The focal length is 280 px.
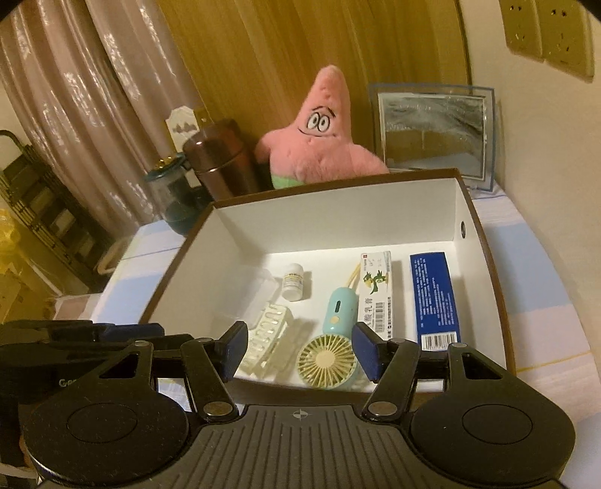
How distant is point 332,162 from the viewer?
40.9 centimetres

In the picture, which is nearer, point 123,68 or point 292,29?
point 292,29

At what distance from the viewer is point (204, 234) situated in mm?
385

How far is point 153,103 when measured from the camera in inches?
47.17

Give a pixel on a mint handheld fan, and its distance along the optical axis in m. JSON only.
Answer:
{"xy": [331, 339], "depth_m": 0.286}

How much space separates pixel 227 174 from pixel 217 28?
11.02 inches

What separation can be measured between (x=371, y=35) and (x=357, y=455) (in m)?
0.530

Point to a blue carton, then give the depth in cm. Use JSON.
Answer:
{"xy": [436, 297], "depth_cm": 24.1}

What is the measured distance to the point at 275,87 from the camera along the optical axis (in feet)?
1.429

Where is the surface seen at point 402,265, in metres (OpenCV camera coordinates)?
(0.138, 0.006, 0.361)

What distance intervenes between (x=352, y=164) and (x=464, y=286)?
24.4 cm

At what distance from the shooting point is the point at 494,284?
181 mm

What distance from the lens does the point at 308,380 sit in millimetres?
263

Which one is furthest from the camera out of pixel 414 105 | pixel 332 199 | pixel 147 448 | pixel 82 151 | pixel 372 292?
pixel 82 151

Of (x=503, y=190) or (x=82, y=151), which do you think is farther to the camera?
(x=82, y=151)

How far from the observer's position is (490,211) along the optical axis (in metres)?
0.371

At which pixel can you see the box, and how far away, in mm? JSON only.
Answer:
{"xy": [481, 242], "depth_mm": 210}

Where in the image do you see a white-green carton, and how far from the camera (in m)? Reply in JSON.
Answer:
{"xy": [376, 290], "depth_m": 0.317}

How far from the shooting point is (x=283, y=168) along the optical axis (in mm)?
438

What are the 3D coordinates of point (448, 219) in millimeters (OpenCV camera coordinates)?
(195, -55, 331)

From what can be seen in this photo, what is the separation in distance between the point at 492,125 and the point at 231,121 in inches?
17.20
